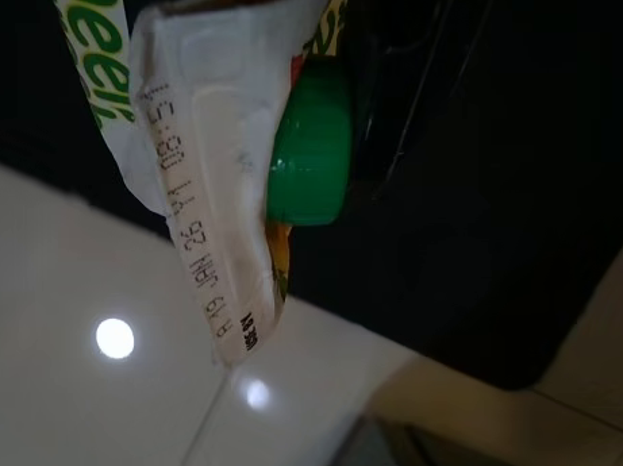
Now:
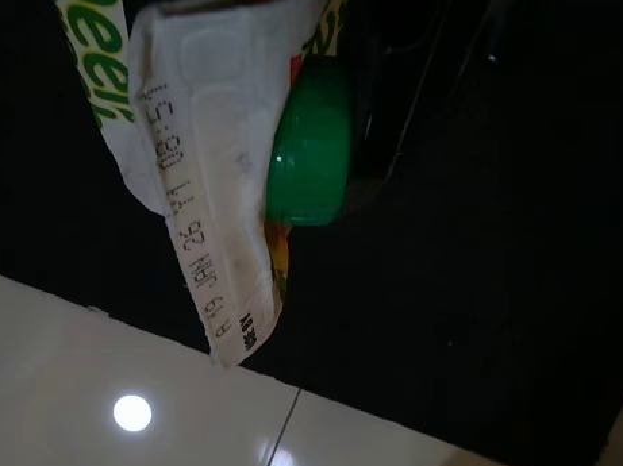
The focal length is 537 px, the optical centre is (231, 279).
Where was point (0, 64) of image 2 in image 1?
out of view
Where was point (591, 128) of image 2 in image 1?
[577, 45]
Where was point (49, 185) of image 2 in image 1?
[31, 67]
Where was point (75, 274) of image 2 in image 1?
[55, 161]
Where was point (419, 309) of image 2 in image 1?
[392, 218]
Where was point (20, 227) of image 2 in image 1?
[2, 109]
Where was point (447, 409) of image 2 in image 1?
[411, 317]
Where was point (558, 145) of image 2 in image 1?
[543, 60]
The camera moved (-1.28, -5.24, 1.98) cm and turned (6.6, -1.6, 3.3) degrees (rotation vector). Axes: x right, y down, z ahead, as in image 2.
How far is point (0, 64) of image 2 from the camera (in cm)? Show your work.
Same point in image 1: out of view, so can't triangulate
Depth by eye ≈ 62.5 cm
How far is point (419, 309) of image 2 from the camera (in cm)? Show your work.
Same point in image 1: (392, 218)
Lens distortion: small
Without the rotation = (392, 218) rotated by (-6.6, 1.6, -3.3) degrees = (405, 270)
Shift in y = 270 - 309 = -39 px
Pixels from centre = 270 - 279 = -9 px
Depth = (focal length · move down - pixels from centre · move ahead) / shift = (537 · (-5.24) - (-9) · 1.98) / (-39) = (-2813.88 - (-17.82)) / (-39) = -2796.06 / (-39) = 71.7 cm
